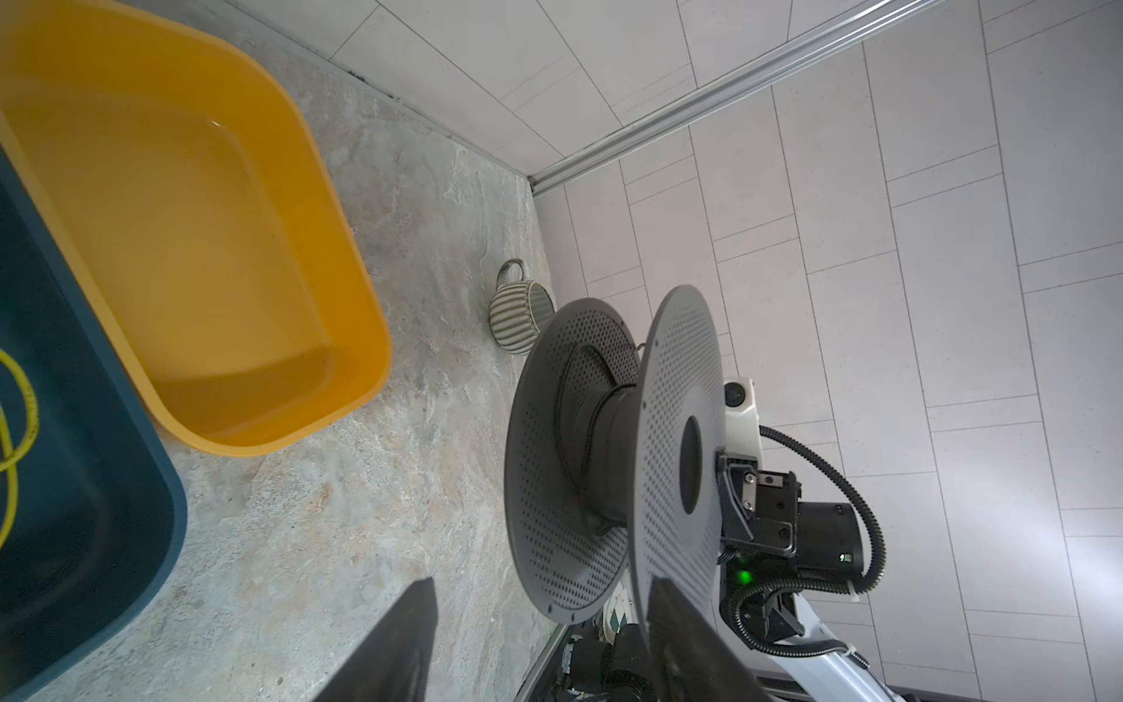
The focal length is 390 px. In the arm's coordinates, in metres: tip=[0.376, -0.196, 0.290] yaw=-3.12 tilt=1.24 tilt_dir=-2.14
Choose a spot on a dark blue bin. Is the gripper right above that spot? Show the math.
Dark blue bin: at (91, 549)
Where the gripper would land: (170, 589)
Gap right in the picture ≈ -0.022 m
Gap up in the picture ≈ 0.018 m
Picture right, in the arm's axes = (cos(yaw), sin(yaw)) = (cos(-3.12), sin(-3.12)) = (-1.000, -0.022)
Picture up, in the arm's axes = (-sin(yaw), cos(yaw)) = (0.022, -1.000)
Move = gap right × picture right + gap up × picture up = -0.022 × (-1.000, -0.022) + 0.018 × (0.022, -1.000) = (0.022, -0.018) m
Goal = tip + move = (0.376, -0.196) + (0.022, -0.018) = (0.398, -0.214) m
Length of the move = √(0.022² + (-0.018)²) = 0.028 m
Lined up (within 0.02 m)? 0.028 ≥ 0.02, so no
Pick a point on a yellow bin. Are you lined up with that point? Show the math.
Yellow bin: at (158, 142)
Where the gripper would land: (170, 589)
Gap right in the picture ≈ -0.072 m
Gap up in the picture ≈ 0.260 m
Picture right, in the arm's axes = (cos(yaw), sin(yaw)) = (cos(-3.12), sin(-3.12)) = (-1.000, -0.022)
Picture up, in the arm's axes = (-sin(yaw), cos(yaw)) = (0.022, -1.000)
Move = gap right × picture right + gap up × picture up = -0.072 × (-1.000, -0.022) + 0.260 × (0.022, -1.000) = (0.078, -0.258) m
Goal = tip + move = (0.376, -0.196) + (0.078, -0.258) = (0.454, -0.454) m
Length of the move = √(0.078² + (-0.258)²) = 0.270 m
Lined up (within 0.02 m)? 0.270 ≥ 0.02, so no
